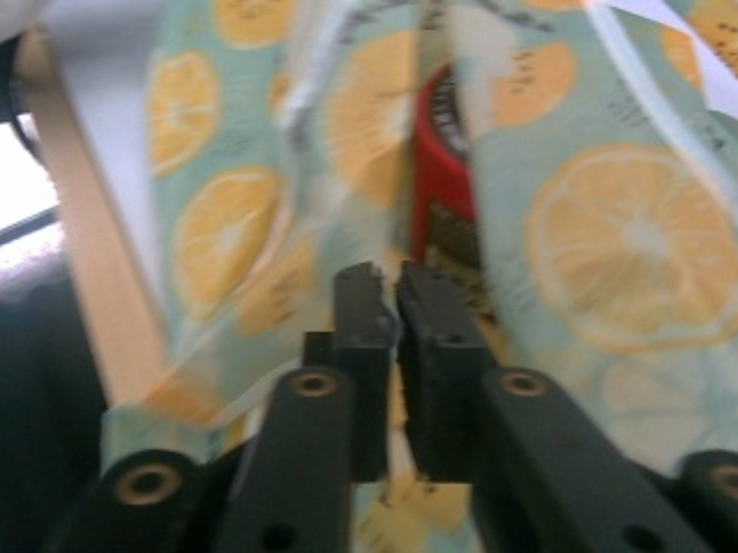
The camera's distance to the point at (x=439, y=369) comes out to 0.077m.
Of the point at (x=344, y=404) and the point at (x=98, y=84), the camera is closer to the point at (x=344, y=404).
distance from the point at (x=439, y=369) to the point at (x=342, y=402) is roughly 0.017m
